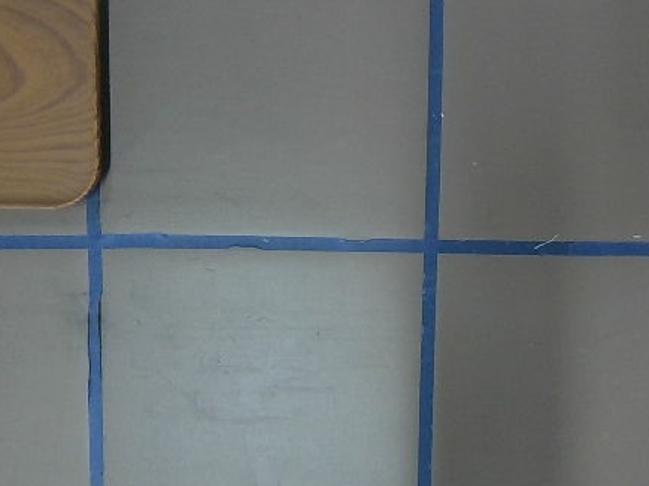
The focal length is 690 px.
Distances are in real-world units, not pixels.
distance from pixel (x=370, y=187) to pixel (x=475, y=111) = 9.0 cm
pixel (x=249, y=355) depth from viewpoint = 50.3 cm
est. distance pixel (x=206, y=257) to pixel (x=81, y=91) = 14.4 cm
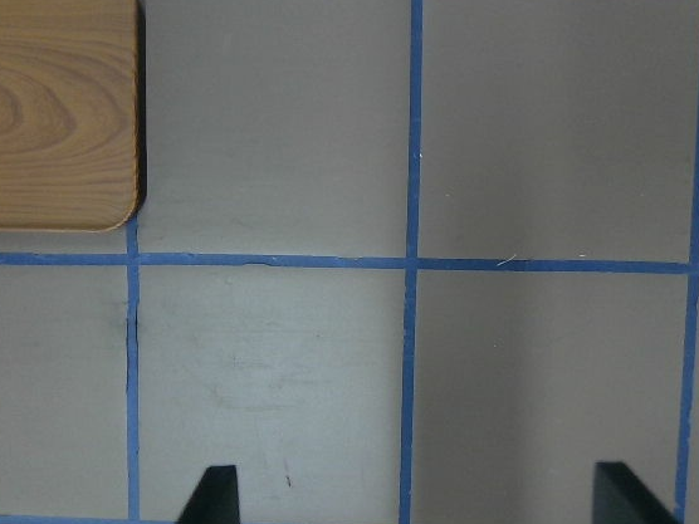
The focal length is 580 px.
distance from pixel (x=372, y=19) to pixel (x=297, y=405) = 33.7 cm
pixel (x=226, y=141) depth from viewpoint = 50.1 cm
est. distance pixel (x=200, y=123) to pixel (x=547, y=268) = 32.1 cm
